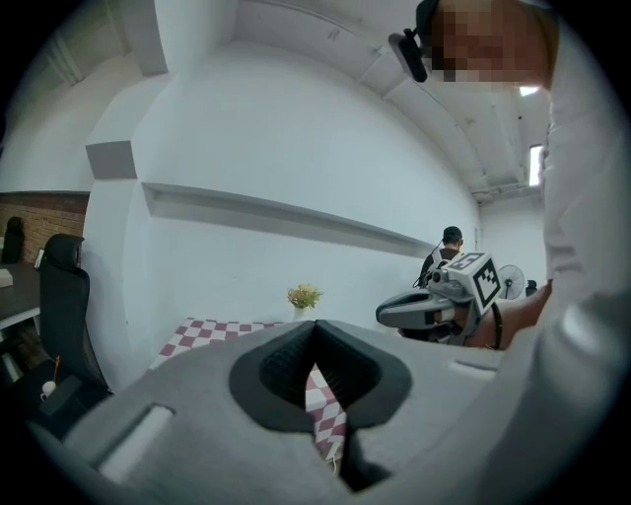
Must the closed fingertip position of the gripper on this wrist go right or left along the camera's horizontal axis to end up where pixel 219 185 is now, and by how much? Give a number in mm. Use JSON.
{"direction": "left", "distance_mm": 489}

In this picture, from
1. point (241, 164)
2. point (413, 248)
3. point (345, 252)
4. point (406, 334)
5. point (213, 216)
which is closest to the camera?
point (406, 334)

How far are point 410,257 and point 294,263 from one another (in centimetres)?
127.4

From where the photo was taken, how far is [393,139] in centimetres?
116.1

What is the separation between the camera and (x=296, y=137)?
78.1 cm

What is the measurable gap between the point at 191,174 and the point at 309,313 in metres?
1.093

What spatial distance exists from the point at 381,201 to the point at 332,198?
43.1 cm

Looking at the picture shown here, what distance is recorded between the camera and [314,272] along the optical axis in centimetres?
101.2

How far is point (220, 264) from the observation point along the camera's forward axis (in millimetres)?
776

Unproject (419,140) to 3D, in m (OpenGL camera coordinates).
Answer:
(1.302, 1.395, -1.397)

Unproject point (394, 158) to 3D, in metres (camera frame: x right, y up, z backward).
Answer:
(0.721, 0.851, -1.146)

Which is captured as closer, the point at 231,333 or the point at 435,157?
the point at 231,333

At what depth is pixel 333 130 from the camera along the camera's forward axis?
0.886m

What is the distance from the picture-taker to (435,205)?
4.741ft

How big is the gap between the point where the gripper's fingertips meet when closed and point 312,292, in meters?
0.616

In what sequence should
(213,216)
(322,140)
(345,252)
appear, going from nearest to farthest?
(213,216) → (322,140) → (345,252)

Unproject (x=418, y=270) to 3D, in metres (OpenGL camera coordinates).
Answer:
(1.197, -0.234, -1.539)

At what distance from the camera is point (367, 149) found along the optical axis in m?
1.008

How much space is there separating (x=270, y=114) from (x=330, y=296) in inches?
50.95

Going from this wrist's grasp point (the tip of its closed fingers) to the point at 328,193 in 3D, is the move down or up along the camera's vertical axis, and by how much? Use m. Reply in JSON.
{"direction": "up", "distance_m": 0.401}

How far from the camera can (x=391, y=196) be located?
110.4cm

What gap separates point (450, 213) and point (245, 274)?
100.38 inches

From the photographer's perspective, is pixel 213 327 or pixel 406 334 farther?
pixel 213 327

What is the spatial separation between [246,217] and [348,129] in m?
0.987

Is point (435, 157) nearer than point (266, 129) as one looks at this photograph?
No

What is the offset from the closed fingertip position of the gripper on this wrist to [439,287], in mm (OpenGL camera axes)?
(186, -5, -83)

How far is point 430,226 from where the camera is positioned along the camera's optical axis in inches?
54.08
